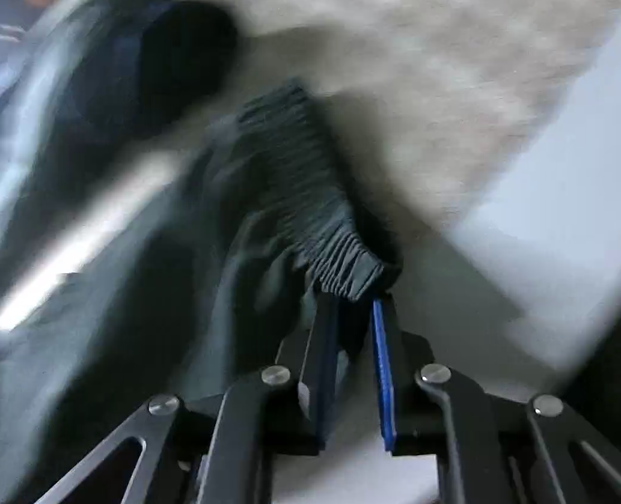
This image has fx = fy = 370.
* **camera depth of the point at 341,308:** 0.123 m
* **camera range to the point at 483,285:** 0.123 m
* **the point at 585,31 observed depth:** 0.119 m
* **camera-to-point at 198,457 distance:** 0.071 m
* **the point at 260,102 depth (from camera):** 0.164 m
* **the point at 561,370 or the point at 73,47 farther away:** The point at 73,47
